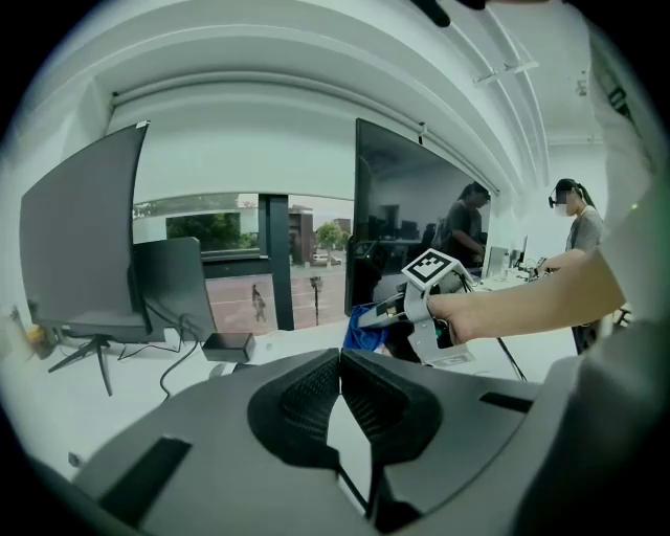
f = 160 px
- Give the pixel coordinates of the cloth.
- (356, 338)
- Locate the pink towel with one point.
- not in the image
